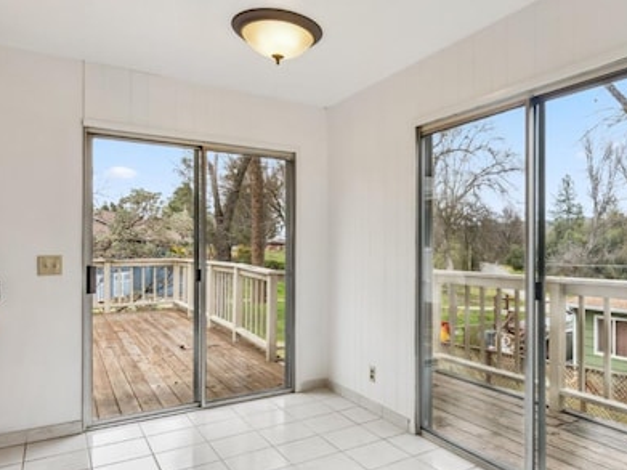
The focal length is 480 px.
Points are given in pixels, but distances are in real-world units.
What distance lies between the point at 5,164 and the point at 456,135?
9.16 ft

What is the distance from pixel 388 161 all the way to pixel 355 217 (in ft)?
2.03

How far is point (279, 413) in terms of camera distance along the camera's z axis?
12.0ft

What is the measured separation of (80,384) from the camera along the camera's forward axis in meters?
3.46

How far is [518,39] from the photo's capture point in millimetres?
2323

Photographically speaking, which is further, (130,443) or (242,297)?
(242,297)

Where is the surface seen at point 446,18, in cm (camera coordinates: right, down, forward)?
(73, -118, 248)

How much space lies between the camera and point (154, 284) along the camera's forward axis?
378 centimetres

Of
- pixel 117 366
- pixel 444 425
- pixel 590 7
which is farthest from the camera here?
pixel 117 366

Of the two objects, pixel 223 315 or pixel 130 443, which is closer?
pixel 130 443

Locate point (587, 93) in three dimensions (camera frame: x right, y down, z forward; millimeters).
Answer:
(1301, -672, 2068)

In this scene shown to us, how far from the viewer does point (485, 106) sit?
2584mm

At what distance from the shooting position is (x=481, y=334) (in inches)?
110

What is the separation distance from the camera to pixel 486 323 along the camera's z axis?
9.03 feet

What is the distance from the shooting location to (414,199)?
123 inches

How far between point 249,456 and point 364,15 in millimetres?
2608

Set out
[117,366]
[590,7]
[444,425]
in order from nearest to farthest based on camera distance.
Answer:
[590,7], [444,425], [117,366]

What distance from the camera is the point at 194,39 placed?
2.99 meters

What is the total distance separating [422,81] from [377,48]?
1.20 ft

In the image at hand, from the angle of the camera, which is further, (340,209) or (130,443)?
(340,209)

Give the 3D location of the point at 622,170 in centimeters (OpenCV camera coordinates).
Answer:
(139, -29, 194)

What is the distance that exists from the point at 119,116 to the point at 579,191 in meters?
3.03

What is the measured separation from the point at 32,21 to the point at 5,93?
23.7 inches
